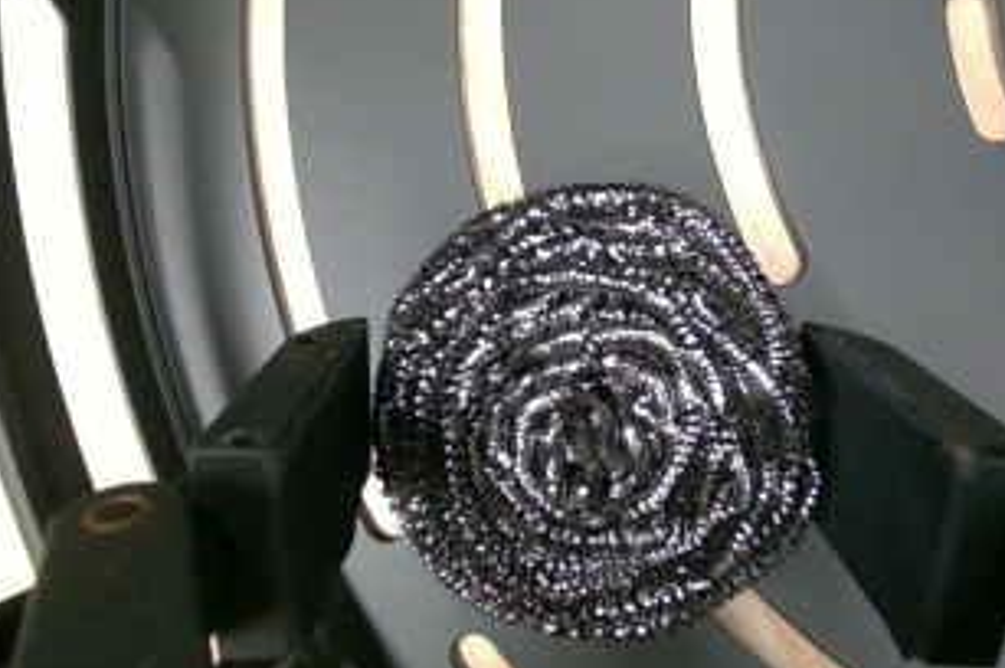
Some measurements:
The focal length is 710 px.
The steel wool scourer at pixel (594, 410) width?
0.047 meters

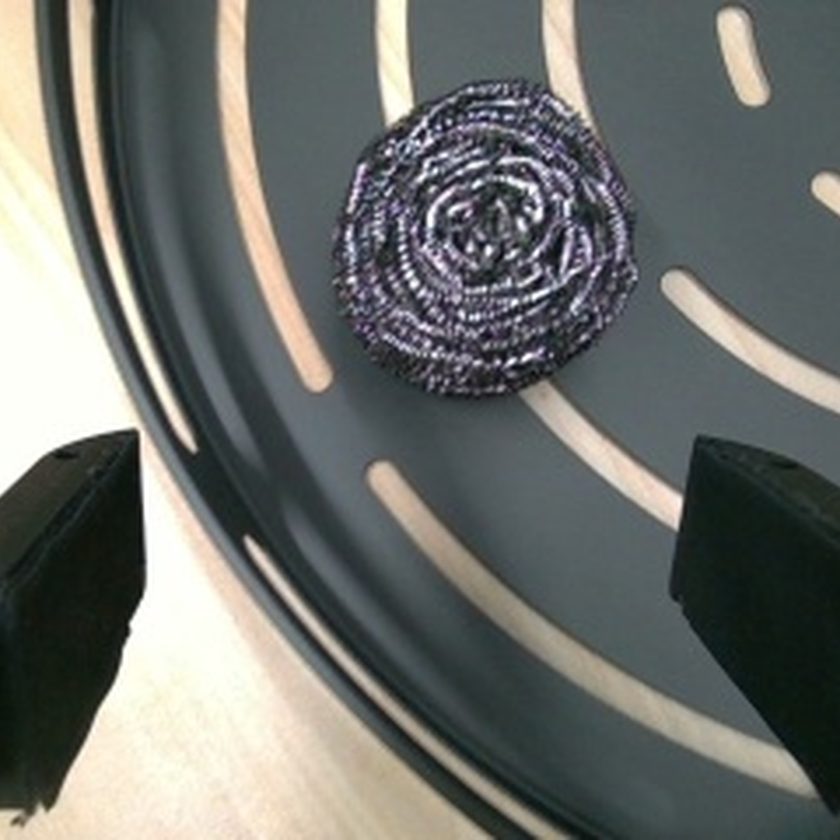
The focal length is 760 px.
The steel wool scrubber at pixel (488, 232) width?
0.057 meters

